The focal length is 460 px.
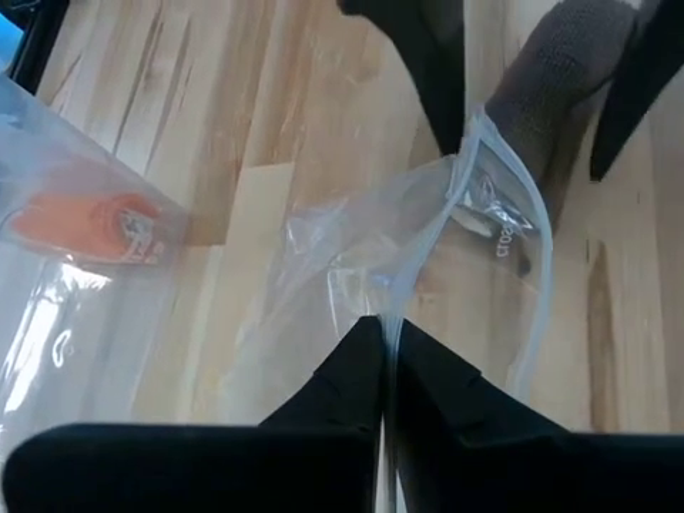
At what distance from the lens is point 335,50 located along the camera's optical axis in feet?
0.975

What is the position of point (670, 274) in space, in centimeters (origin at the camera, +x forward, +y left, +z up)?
(18.3, -12.9, -0.7)

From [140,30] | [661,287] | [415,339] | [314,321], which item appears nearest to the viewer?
[415,339]

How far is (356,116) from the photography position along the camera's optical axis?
27.2 cm

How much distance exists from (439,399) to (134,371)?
255mm

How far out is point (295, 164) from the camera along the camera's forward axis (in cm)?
27.8

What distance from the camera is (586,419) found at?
0.584ft

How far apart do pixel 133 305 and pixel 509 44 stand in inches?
10.66

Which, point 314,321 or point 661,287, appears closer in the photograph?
point 661,287

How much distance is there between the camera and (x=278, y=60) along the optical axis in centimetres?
31.6

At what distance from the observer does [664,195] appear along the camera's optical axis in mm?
194

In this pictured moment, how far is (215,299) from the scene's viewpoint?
0.268m

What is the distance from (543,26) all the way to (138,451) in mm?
231

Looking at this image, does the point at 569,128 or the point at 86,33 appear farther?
the point at 86,33

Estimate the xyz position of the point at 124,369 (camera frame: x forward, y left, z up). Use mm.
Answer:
(278, 134, -70)

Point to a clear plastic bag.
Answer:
(441,244)

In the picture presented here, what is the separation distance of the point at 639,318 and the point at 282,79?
246 millimetres

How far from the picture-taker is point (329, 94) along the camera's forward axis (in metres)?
0.287
